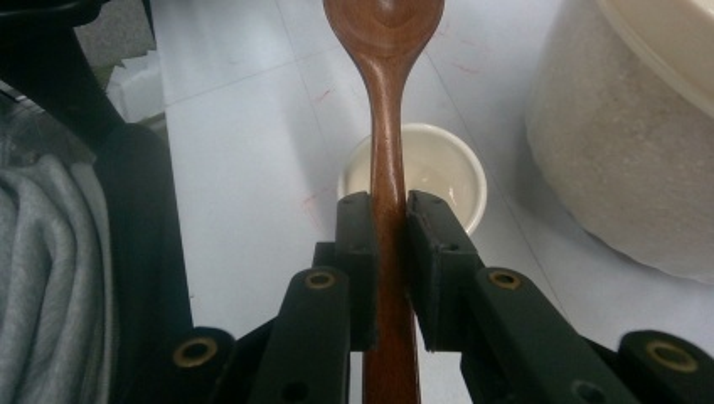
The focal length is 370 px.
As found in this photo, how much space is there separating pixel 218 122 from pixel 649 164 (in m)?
0.251

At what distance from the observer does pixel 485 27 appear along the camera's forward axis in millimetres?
269

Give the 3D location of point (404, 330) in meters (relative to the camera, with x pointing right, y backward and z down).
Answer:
(0.011, -0.086, 0.030)

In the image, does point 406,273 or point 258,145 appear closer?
point 406,273

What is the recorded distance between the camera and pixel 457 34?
0.886 ft

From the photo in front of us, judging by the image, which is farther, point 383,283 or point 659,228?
point 659,228

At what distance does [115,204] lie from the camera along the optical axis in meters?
0.339

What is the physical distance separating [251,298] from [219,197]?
0.072 meters

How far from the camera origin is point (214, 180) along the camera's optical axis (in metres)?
0.249

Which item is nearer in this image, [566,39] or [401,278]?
[401,278]

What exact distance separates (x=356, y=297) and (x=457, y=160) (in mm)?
109

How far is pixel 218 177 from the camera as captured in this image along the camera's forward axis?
250mm

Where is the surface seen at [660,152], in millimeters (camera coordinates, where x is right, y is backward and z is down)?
(100, -120, -16)

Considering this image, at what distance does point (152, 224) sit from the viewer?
1.110ft

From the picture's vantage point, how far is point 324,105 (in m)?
0.262

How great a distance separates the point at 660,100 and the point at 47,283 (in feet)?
1.215

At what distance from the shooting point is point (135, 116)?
872mm

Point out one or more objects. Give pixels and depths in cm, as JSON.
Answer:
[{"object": "cup", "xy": [438, 172], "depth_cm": 18.3}, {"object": "spoon", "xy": [386, 76], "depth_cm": 11.2}]
